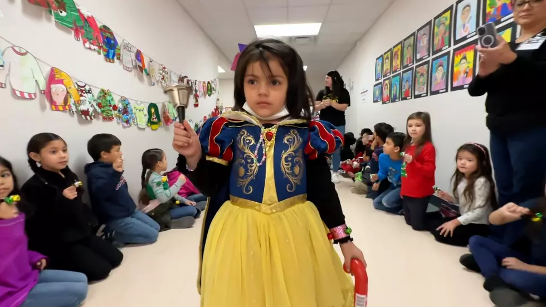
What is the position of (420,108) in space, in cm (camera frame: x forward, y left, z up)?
(326, -146, 45)

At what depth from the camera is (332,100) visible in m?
4.13

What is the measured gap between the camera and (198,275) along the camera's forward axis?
1006mm

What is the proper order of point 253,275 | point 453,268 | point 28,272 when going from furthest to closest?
point 453,268 → point 28,272 → point 253,275

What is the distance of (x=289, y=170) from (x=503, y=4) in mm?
2066

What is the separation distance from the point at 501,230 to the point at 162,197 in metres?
2.22

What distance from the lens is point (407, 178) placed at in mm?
2629

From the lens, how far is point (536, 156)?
1.43 m

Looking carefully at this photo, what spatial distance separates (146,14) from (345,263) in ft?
9.33

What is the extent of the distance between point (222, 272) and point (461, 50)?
2545 millimetres

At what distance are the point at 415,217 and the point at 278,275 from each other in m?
1.98

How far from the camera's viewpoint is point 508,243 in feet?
5.40

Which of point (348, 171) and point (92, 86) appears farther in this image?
point (348, 171)

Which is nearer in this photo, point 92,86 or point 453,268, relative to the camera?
point 453,268

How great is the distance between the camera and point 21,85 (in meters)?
1.58

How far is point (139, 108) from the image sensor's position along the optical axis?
2770 mm

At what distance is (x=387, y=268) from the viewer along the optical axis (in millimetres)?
1810

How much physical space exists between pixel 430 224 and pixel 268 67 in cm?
203

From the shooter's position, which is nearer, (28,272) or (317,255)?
(317,255)

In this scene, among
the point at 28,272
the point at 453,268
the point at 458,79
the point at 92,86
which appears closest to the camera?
the point at 28,272

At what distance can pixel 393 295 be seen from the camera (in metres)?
1.54

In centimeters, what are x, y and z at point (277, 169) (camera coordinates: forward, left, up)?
(88, -1, -4)

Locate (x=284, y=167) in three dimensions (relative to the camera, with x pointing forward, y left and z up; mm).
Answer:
(882, -32, -39)
